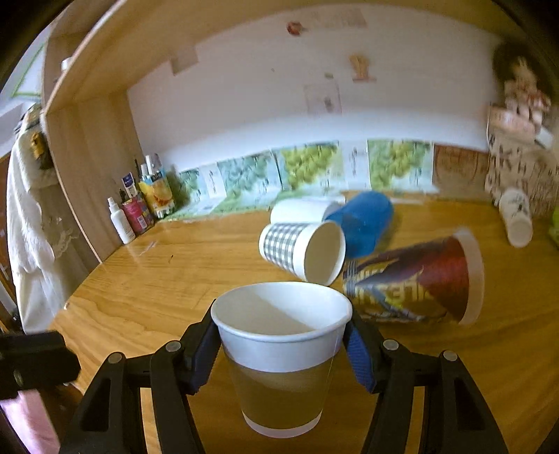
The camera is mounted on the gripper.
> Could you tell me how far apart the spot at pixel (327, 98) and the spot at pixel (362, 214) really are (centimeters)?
29.6
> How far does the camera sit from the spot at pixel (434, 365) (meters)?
0.060
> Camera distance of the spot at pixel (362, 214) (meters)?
0.237
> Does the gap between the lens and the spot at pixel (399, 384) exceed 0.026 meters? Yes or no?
Yes
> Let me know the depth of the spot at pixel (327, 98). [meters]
0.363
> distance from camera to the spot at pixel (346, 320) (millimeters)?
86
